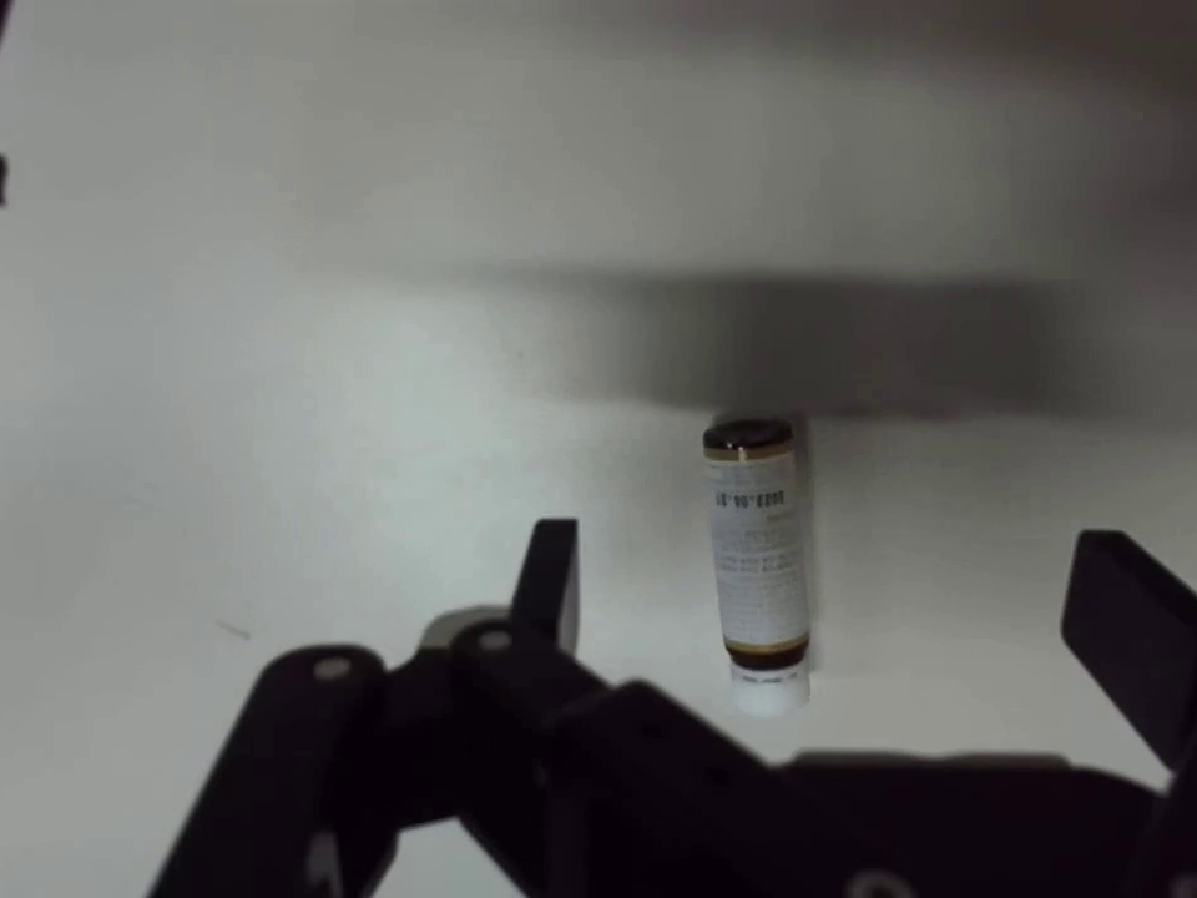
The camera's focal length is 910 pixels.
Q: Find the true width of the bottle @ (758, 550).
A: 2.4 cm
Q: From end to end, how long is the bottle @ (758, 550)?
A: 8.5 cm
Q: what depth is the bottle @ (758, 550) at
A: 24.9 cm
